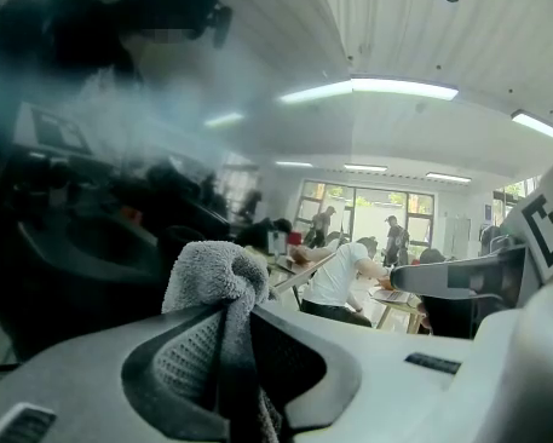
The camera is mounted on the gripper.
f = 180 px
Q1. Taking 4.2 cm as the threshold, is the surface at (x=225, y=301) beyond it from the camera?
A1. yes

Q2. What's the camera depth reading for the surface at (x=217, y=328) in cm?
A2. 9.0

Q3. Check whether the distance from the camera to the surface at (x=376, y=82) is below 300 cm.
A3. yes

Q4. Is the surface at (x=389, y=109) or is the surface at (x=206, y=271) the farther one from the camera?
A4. surface at (x=389, y=109)

